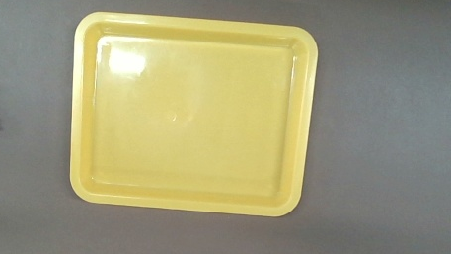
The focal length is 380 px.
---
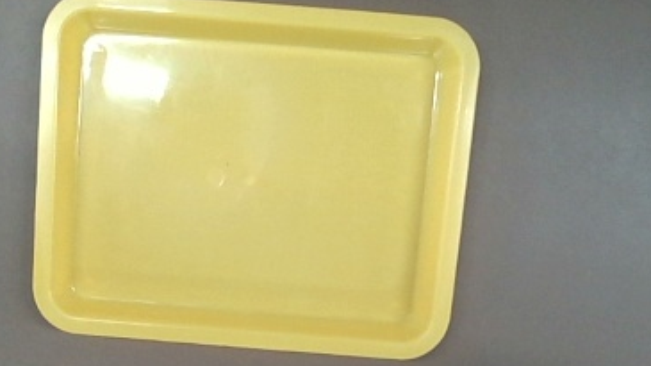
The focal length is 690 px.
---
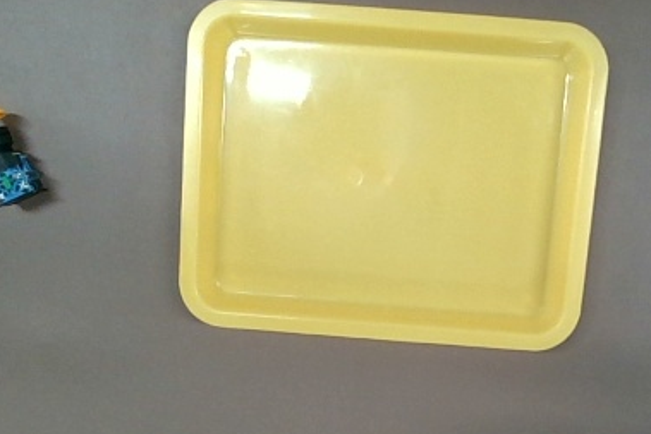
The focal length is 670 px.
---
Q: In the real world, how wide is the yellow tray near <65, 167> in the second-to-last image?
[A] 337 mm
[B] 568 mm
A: A
